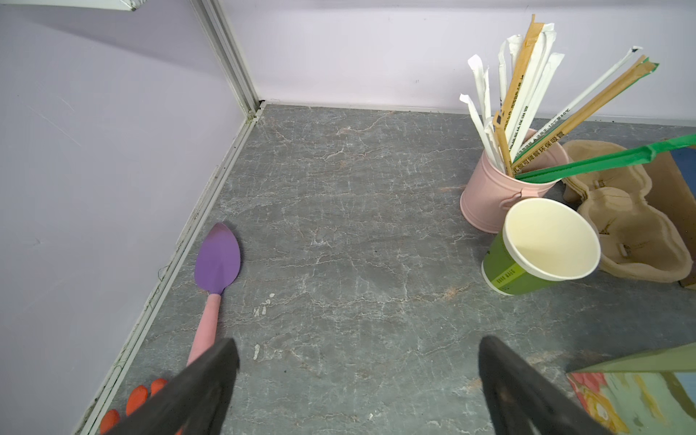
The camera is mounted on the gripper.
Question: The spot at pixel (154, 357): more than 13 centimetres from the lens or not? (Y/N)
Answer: Y

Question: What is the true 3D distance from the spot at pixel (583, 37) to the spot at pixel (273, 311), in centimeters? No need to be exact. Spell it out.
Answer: Sixty-six centimetres

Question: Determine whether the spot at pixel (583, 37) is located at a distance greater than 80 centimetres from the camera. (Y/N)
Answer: N

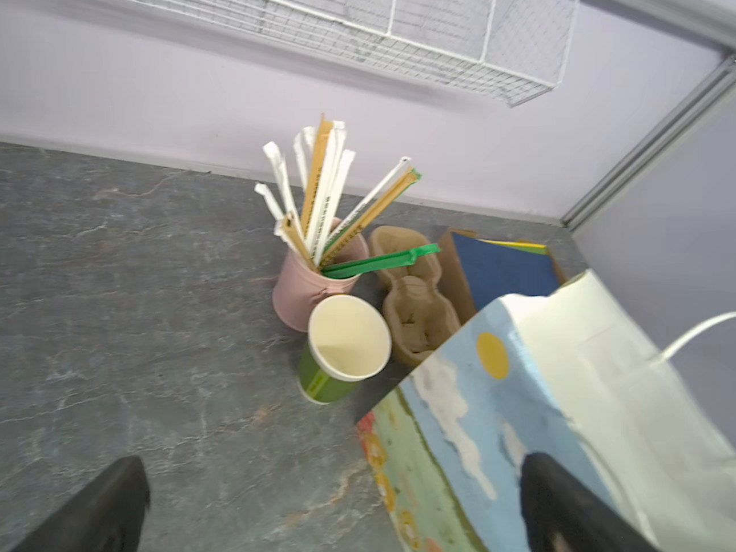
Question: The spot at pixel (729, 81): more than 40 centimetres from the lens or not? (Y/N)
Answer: Y

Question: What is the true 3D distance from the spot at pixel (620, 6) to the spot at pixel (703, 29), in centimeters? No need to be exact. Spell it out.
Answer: Thirteen centimetres

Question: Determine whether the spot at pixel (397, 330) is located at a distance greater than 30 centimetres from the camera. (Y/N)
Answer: Y

